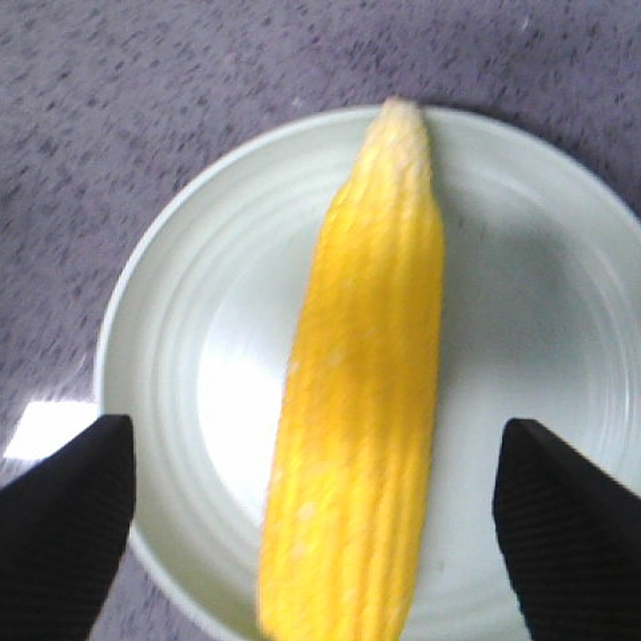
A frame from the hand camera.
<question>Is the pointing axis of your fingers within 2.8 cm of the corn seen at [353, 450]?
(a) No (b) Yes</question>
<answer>a</answer>
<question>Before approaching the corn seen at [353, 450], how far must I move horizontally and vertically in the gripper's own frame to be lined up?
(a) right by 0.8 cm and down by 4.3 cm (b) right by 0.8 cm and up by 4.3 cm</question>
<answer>a</answer>
